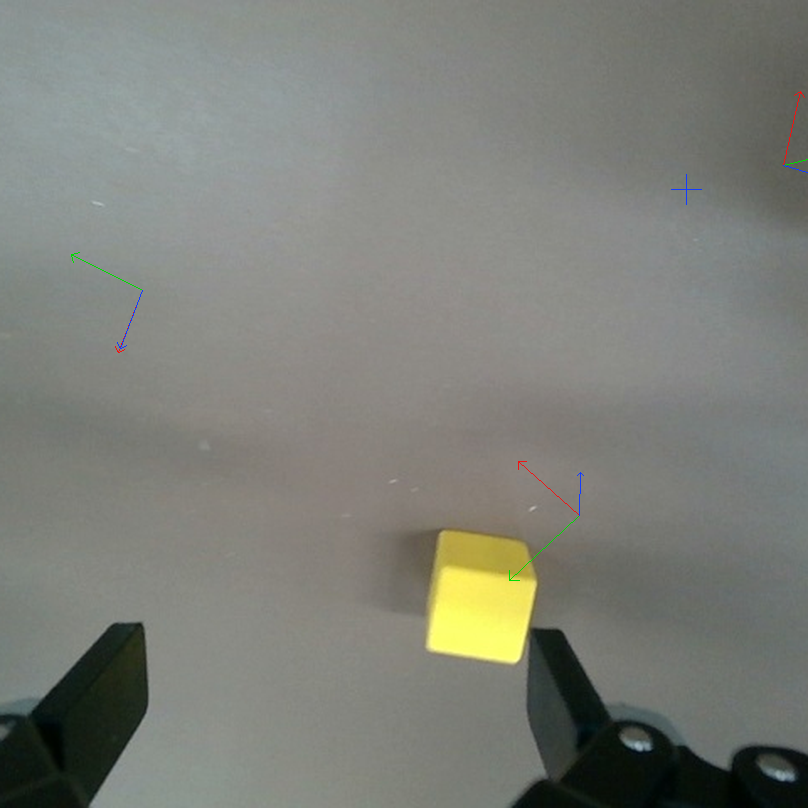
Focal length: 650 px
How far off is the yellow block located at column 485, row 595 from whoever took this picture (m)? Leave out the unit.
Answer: 0.331
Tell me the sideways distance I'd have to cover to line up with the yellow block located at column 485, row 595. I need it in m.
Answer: right: 0.063
